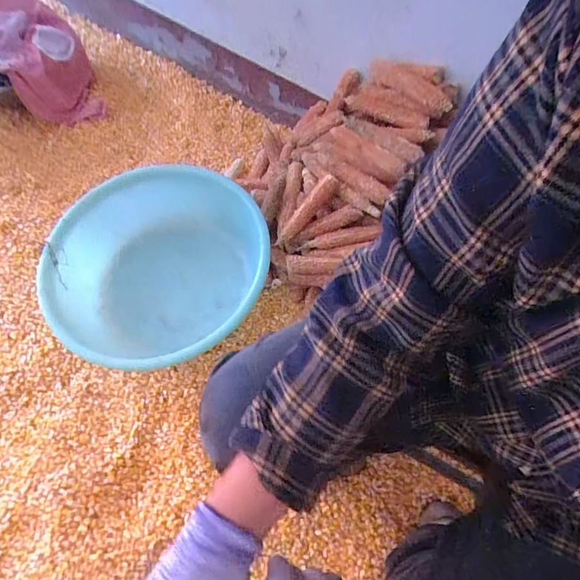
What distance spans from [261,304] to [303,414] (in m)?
0.500

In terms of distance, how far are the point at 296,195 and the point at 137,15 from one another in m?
0.535

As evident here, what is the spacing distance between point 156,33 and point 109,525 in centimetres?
89.7

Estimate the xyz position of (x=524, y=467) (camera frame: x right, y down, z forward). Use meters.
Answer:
(0.191, 0.145, 0.328)

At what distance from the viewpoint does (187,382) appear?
0.738 metres

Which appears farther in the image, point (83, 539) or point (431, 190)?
point (83, 539)

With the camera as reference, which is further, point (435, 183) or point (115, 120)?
point (115, 120)

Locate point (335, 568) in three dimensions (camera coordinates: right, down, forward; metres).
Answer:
(0.072, 0.443, 0.640)

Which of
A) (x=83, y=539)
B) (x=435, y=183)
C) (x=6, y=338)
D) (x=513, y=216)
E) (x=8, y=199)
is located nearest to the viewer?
(x=513, y=216)

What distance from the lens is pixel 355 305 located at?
300 millimetres

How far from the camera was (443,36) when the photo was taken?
2.605ft

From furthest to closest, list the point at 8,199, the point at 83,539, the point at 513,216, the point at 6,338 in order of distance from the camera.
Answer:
the point at 8,199
the point at 6,338
the point at 83,539
the point at 513,216

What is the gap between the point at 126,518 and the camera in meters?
0.662

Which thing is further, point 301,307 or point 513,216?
point 301,307

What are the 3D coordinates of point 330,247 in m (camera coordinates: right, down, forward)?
(0.074, -0.078, 0.739)

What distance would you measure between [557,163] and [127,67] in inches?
37.52

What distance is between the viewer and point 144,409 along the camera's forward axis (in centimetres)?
71.5

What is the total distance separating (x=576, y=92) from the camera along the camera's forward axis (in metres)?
0.150

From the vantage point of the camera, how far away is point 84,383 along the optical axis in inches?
29.11

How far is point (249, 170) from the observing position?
0.835 meters

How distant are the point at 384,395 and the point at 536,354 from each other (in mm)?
105

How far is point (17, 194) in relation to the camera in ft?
2.787

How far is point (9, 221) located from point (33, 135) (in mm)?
205
